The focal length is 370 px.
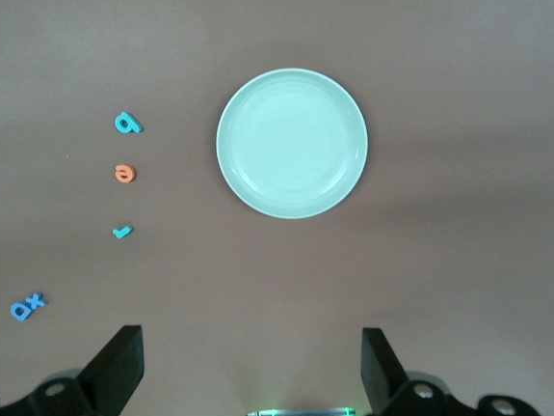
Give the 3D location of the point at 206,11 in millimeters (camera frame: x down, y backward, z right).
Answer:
(-246, -459, -88)

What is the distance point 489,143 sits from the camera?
500 mm

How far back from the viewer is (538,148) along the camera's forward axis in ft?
1.637

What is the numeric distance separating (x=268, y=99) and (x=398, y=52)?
176mm

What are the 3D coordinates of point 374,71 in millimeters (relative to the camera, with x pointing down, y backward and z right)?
(-176, -475, 126)

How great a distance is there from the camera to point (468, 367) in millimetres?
627

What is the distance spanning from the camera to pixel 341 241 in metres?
0.558

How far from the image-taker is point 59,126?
51.6 centimetres

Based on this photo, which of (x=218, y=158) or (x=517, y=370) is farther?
(x=517, y=370)

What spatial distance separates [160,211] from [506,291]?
0.544m

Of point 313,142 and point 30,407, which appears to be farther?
point 313,142

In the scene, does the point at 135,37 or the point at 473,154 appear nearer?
the point at 135,37

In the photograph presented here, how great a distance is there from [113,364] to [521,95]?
1.811 ft

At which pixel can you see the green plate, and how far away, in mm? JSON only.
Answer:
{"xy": [292, 145], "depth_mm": 509}

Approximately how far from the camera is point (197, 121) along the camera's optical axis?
50.6 cm

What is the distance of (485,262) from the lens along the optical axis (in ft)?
1.837

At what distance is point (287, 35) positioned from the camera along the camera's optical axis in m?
0.465

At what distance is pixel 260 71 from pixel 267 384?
1.693 ft
